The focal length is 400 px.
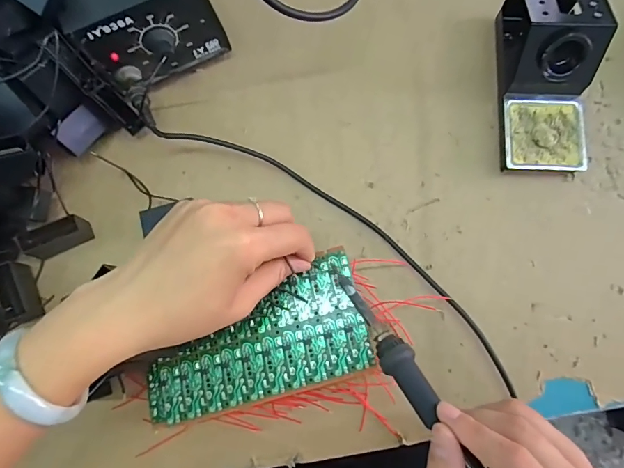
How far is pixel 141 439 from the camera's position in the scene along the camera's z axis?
345 mm

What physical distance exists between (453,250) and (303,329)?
15.3 cm

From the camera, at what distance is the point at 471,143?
0.37 meters

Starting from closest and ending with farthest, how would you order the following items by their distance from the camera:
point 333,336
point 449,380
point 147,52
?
point 333,336
point 449,380
point 147,52

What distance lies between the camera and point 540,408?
12.63 inches

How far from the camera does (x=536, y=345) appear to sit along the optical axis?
1.086 feet

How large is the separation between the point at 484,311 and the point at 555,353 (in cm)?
6.7

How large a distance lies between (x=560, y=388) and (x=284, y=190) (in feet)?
0.97

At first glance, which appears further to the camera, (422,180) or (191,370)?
(422,180)

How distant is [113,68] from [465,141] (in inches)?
12.80

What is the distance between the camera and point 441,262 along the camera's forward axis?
0.35 meters

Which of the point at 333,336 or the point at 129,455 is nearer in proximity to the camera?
the point at 333,336

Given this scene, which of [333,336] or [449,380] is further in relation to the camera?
[449,380]

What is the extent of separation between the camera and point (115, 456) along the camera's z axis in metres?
0.35

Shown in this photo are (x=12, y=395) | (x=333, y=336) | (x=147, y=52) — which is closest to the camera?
(x=12, y=395)

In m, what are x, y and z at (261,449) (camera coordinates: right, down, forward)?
(-0.041, 0.179, 0.338)

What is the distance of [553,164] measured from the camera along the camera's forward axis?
0.35m

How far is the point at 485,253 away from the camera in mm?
349

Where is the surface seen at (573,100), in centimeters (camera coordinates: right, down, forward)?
(24.2, -12.3, 35.6)

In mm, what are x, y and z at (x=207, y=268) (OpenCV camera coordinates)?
(-55, 18, 221)

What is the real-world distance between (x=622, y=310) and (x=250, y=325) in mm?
315

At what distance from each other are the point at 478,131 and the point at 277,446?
13.17 inches

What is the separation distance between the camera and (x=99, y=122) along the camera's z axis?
0.38 m
